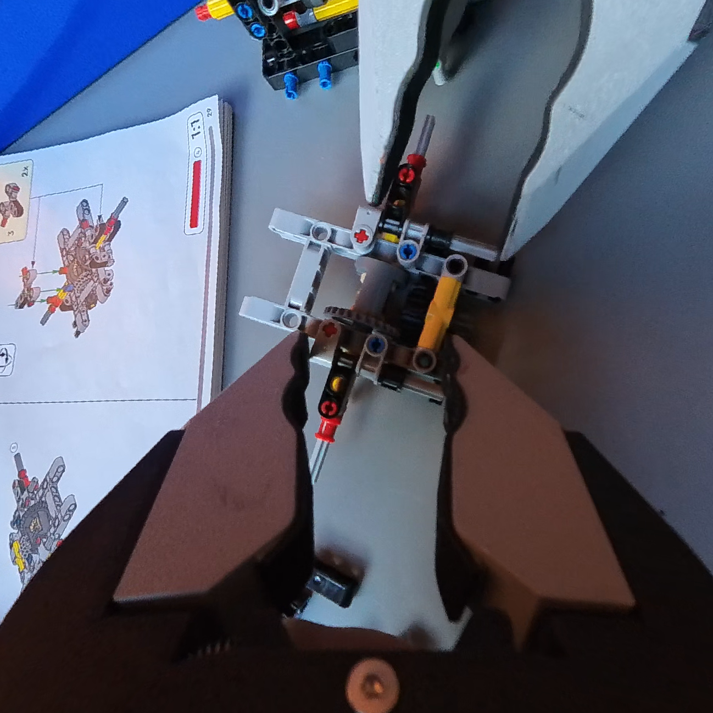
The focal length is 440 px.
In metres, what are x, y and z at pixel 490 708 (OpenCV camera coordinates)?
(0.015, 0.039, 0.046)

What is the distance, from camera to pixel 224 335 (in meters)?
0.20

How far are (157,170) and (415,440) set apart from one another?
0.566ft

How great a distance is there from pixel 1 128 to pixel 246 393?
0.25 m

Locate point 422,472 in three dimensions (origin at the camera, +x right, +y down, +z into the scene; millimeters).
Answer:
(24, 42, 156)

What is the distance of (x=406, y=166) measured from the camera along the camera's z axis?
0.15m

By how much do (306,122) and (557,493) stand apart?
7.16 inches

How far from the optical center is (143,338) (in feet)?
0.67

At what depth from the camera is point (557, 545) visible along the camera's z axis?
0.07 meters

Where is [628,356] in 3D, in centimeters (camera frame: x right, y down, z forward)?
(8.8, 0.0, 13.9)

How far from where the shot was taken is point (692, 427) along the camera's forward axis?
0.13m

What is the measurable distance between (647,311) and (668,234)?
0.03 m

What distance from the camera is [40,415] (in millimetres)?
215

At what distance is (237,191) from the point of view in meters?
0.20

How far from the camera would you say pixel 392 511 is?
0.16 m

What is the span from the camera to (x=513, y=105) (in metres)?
0.17
